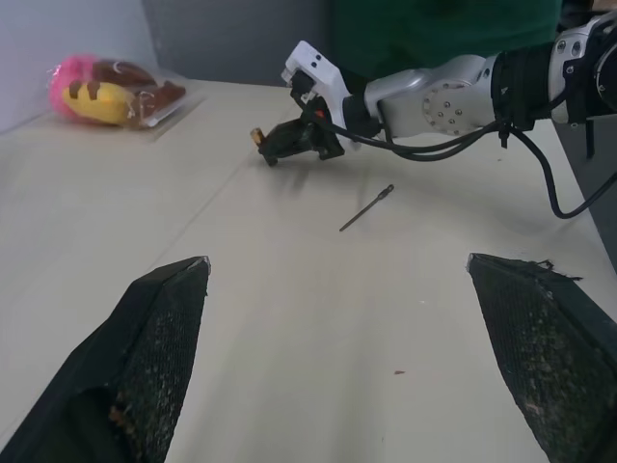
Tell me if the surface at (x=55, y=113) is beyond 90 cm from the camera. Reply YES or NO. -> NO.
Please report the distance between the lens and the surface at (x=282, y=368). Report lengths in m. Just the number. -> 0.251
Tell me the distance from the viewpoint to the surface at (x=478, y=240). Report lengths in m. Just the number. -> 0.341
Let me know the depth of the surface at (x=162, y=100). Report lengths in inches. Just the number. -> 22.4
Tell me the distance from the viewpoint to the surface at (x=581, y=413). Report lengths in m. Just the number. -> 0.063
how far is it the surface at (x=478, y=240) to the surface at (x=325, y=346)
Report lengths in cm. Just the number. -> 17.6
